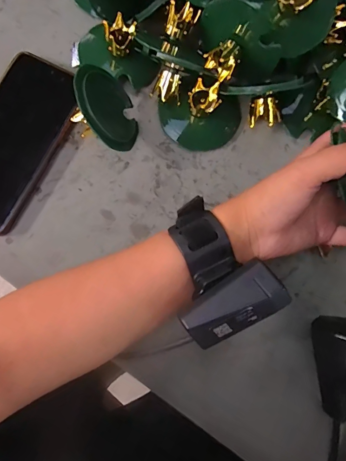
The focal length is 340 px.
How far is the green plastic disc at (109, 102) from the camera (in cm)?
29.8
